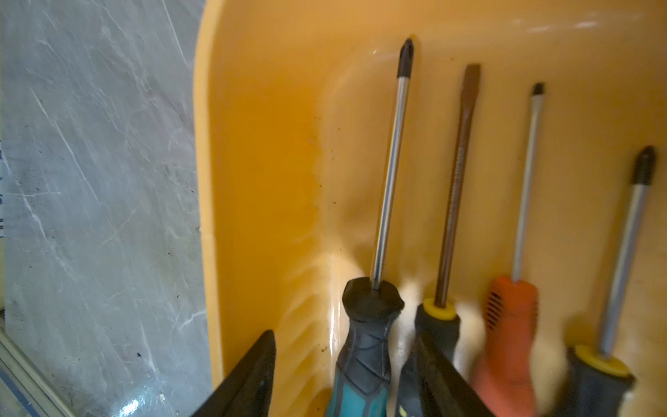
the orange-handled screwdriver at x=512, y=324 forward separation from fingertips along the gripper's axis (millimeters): 6
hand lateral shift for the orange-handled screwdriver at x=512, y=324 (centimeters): 7 to the right
